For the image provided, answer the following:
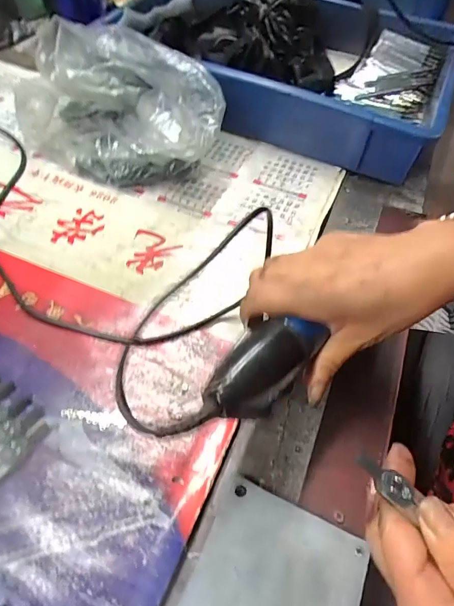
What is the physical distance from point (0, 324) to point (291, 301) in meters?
0.24

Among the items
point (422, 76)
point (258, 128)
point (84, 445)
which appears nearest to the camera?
point (84, 445)

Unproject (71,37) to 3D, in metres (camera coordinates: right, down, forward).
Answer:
(-0.167, -0.287, 0.436)

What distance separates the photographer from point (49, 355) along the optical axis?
0.32m

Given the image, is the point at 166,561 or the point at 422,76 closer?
the point at 166,561

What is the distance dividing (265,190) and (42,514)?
0.36 m

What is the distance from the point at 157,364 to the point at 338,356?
0.467 feet

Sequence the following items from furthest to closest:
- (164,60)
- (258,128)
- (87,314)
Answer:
(258,128)
(164,60)
(87,314)

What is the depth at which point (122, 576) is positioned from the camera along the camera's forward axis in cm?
23.6

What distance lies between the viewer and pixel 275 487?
27.1 centimetres

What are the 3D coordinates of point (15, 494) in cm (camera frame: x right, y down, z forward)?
(-13.8, 12.5, 26.1)

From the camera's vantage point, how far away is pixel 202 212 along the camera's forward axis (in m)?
0.42

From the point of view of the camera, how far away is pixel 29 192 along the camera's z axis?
422 millimetres

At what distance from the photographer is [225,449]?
0.28m

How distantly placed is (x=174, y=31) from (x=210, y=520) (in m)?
0.56

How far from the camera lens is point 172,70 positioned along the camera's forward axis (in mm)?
423

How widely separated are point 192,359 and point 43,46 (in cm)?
39.5

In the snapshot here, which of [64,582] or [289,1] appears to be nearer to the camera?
[64,582]

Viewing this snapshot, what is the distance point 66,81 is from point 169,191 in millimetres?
164

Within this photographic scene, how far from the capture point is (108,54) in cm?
42.4

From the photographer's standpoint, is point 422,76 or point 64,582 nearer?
point 64,582

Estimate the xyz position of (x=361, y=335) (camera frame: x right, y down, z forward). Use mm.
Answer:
(87, 21, 256)

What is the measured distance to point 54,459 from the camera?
10.80 inches
